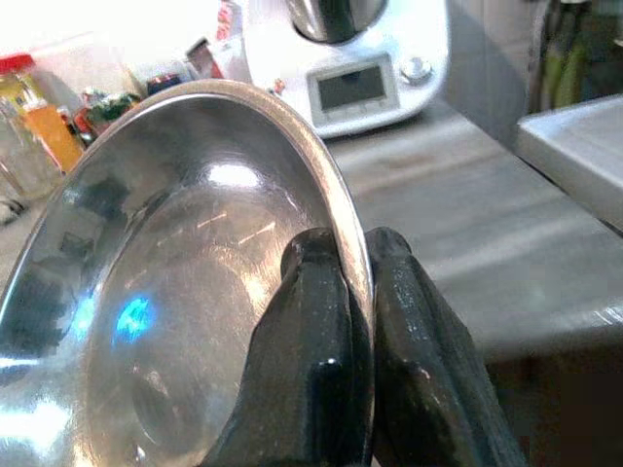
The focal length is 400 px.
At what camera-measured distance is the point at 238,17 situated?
0.695m

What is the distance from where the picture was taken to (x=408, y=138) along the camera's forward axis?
1.636 ft

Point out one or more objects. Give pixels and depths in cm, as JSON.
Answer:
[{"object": "steel bowl", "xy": [166, 310], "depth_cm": 15.3}]

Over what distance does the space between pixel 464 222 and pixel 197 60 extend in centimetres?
63.4

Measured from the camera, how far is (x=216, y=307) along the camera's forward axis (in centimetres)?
13.8

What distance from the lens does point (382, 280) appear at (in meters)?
0.073

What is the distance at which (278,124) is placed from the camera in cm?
9.9

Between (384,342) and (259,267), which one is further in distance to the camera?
(259,267)

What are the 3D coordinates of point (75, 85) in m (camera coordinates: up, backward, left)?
(0.300, -0.824, 0.491)

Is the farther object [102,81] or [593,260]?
[102,81]

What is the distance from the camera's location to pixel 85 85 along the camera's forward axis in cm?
82.4

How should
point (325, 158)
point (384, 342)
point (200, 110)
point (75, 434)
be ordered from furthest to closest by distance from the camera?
1. point (75, 434)
2. point (200, 110)
3. point (325, 158)
4. point (384, 342)

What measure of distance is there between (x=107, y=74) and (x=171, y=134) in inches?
31.91

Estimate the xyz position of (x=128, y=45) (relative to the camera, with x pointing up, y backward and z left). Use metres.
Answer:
(0.362, -0.778, 0.359)

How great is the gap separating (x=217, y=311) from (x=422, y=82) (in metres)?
0.469

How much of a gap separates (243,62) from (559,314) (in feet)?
2.203

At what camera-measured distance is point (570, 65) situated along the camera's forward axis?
25.47 inches

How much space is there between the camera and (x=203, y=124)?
13.4 cm
